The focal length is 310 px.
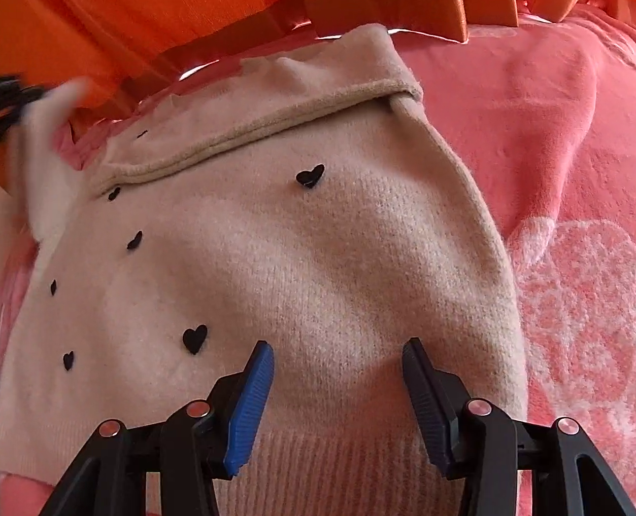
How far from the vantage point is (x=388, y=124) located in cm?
20.5

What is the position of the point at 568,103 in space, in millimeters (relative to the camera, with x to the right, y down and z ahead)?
(222, -144, 189)

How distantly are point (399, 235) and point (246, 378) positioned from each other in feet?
0.31

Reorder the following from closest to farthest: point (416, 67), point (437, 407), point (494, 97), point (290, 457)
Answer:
point (437, 407), point (290, 457), point (494, 97), point (416, 67)

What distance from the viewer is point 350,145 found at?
0.669 feet

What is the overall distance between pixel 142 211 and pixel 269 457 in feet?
0.80

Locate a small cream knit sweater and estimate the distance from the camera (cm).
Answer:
(296,274), 16.0 cm

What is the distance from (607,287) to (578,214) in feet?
0.17

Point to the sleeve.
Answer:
[52, 153]

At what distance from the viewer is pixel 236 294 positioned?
166 millimetres

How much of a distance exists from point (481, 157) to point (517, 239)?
72mm

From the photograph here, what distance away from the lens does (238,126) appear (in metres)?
0.25

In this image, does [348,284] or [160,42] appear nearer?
[348,284]

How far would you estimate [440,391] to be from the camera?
82mm

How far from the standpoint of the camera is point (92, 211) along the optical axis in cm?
32.2

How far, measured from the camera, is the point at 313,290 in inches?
5.99

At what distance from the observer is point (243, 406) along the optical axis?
0.270 feet

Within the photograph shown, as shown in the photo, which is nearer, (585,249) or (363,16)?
(585,249)

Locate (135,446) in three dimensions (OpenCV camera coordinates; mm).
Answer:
(-53, 53, 66)

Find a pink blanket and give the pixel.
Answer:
[605,193]
